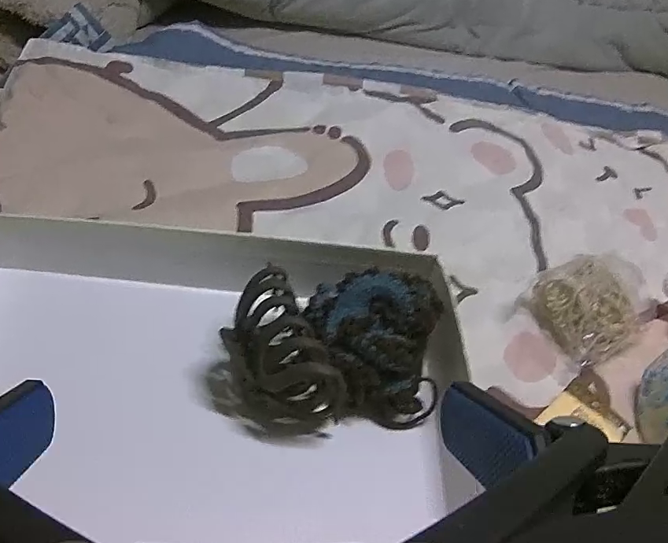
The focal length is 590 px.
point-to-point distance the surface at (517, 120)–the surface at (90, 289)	46 centimetres
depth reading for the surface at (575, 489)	8 centimetres
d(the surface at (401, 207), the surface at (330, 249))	13 centimetres
